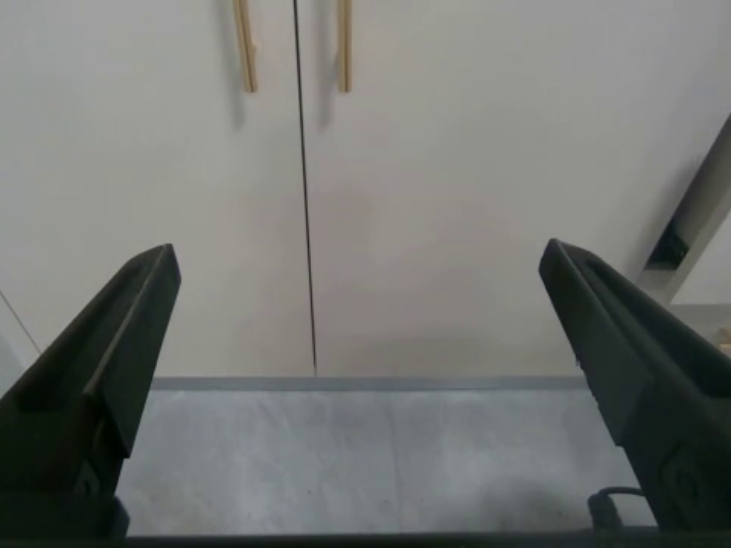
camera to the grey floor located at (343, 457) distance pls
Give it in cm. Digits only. 75.2
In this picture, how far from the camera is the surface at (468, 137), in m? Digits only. 0.483
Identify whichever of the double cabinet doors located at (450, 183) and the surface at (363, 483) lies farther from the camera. surface at (363, 483)
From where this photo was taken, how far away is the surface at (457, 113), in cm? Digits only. 46.5
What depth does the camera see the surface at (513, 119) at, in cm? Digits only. 47.3
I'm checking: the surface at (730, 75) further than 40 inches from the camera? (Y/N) N
